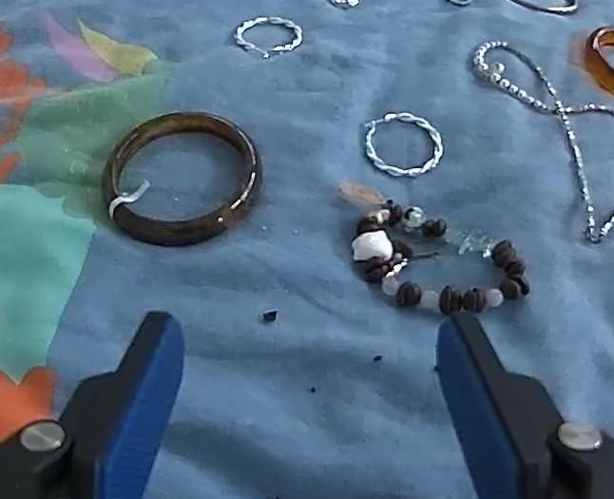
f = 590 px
Q: What's the distance from my viewpoint to point <105, 59> (mm)? A rough figure will do. Say it as you would aloud.
A: Three hundred seventeen millimetres
Q: Taking 130 millimetres as the threshold, is point <579, 207> beyond it from the camera? Answer yes or no.
A: Yes
Q: How far is point <407, 452> from where the picture was taken (mm)? A rough figure will do. Say it as you would aloud.
A: Two hundred two millimetres
Q: Give the depth of point <462, 56> relative to the camera. (Unit: mm) A rough figure will do. Say it as you would aloud.
A: Three hundred twenty-eight millimetres
Q: distance from point <407, 452> to point <105, 59> (mm)? A rough figure will do. Say it as you would aloud.
A: Two hundred sixty-seven millimetres
Q: Looking at this photo, would you say point <611, 299> is nearer to the camera than point <383, 180>? Answer yes or no.
A: Yes
Q: Compute the norm of the vector from point <611, 299> to point <294, 197>. (Unit: mm) A rough figure will do. Say it as you would aloud.
A: One hundred fifty-four millimetres
